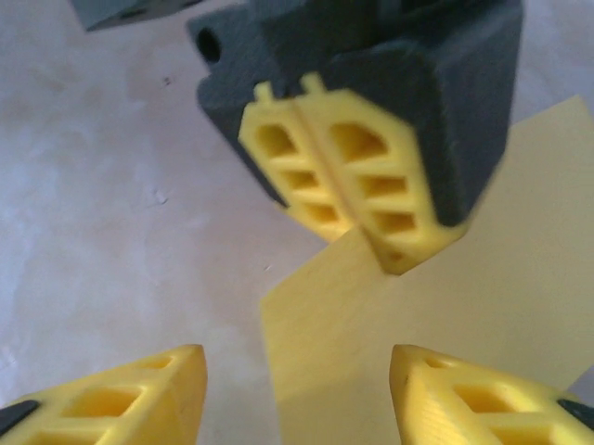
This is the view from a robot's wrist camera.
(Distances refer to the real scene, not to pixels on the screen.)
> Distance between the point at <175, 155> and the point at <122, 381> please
3.8 inches
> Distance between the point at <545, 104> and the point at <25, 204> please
10.1 inches
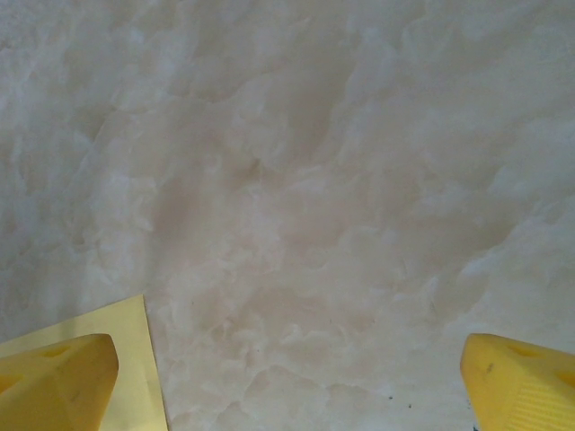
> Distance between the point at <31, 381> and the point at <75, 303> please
8.5 inches
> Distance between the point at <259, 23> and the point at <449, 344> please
7.3 inches
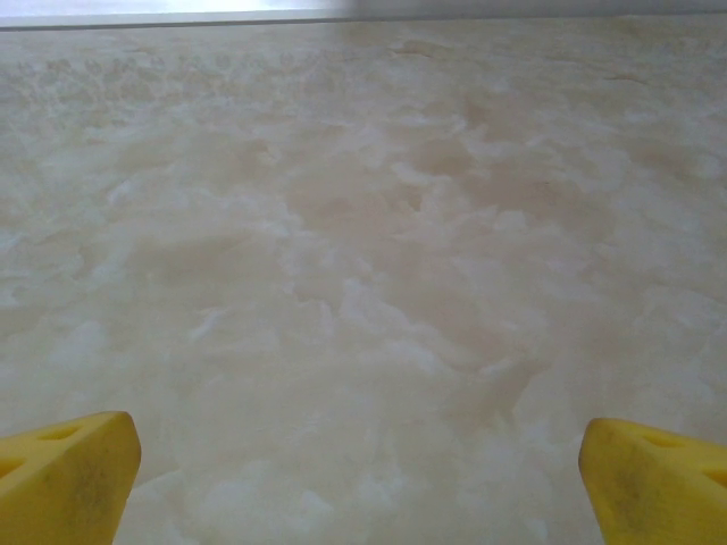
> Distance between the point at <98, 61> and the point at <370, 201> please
10.3 inches
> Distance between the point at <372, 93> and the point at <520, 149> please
4.3 inches
